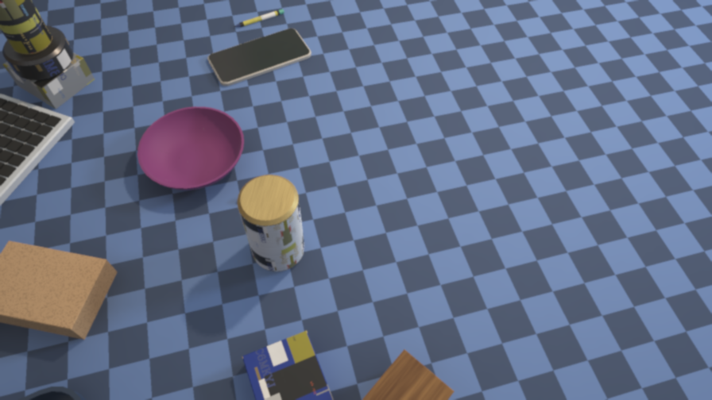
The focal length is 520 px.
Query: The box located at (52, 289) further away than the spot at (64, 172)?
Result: nope
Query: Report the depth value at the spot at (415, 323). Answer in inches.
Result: 24.4 inches
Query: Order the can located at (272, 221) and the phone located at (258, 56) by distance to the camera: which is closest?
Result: the can
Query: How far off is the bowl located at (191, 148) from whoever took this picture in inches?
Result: 29.4 inches
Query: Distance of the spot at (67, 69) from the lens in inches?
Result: 30.3 inches
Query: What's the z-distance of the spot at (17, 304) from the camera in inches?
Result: 22.9 inches
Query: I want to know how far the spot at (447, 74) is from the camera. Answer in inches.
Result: 33.3 inches
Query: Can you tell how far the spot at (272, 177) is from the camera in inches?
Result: 22.8 inches
